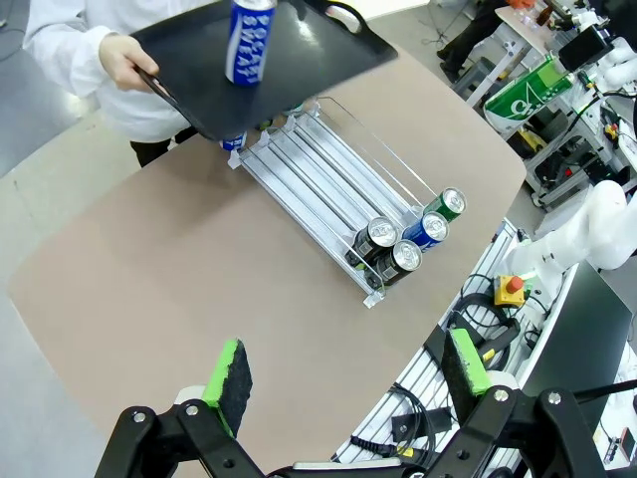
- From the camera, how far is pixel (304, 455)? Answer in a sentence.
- I'd estimate 0.506m.
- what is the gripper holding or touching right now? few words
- Nothing, it's open and empty.
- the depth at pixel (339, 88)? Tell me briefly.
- Approximately 0.827m.
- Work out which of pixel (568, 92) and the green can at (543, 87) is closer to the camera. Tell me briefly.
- The green can at (543, 87), I think.
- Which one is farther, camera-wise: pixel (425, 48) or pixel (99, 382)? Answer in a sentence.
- That's pixel (425, 48).
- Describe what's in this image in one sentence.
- A wrist camera view of a tan table with a metal rack of drink cans, a person in a white coat holding a black tray with a blue can on it, and robot arms and cables in the background.
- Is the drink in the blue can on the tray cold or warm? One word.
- Unknown
